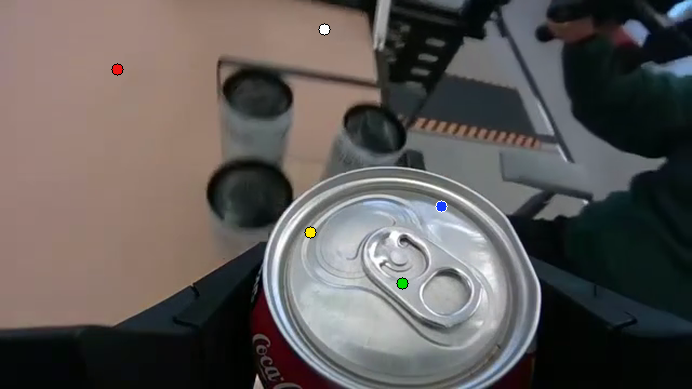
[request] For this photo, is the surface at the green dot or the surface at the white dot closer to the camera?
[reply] surface at the green dot
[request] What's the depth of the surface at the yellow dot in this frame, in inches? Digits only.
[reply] 3.3
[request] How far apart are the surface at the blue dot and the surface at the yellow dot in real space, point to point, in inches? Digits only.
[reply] 1.3
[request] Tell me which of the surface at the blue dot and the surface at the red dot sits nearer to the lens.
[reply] surface at the blue dot
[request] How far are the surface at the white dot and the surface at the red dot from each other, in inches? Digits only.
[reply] 15.3
